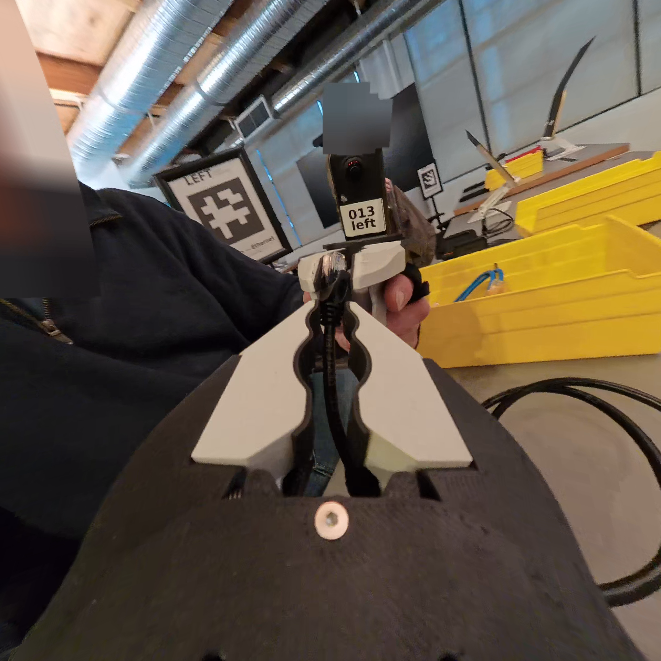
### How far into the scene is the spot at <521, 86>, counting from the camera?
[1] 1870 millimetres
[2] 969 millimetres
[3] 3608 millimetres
3

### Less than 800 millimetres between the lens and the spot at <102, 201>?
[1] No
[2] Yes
2

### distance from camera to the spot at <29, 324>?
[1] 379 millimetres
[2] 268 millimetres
2

